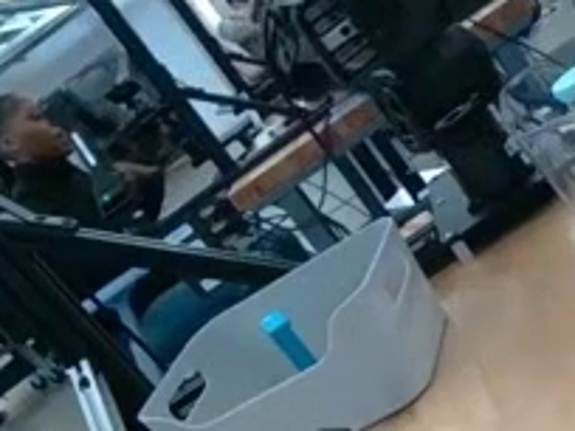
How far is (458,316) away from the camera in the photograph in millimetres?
639

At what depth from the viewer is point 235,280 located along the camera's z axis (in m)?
0.773

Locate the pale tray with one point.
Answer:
[308, 347]

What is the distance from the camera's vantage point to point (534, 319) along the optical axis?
554mm

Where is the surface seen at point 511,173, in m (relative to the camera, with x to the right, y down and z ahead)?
(0.182, -0.035, 0.735)

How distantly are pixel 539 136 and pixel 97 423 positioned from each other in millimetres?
385

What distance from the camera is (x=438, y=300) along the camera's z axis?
695 millimetres

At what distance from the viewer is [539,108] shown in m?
0.589

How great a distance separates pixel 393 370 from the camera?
563mm

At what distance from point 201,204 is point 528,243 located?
4.245ft

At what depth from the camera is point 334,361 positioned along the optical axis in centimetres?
55.8

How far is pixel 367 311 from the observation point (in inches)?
21.82

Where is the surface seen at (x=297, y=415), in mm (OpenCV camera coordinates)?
(7, 126, 577)
